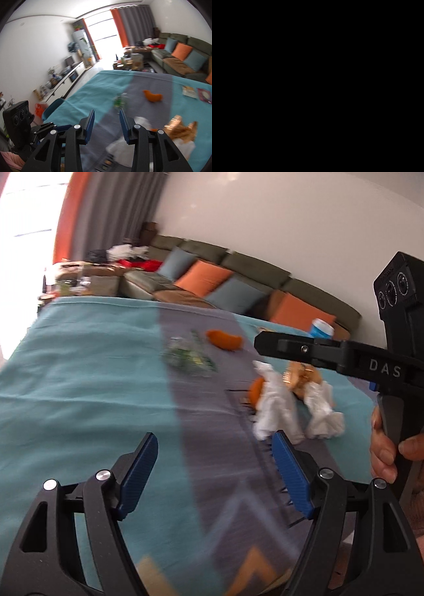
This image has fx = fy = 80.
From where this photo was taken, how far away is the orange peel located at (153, 97)? -> approx. 201 mm
How far into the scene is the point at (84, 112), counting from the camera? -> approx. 253 mm
Checking: how far is the cluttered coffee table located at (132, 62) from my camera right now? -> approx. 966 mm
Guess how far the teal bin located at (53, 107) is from the lens. -> approx. 474 mm
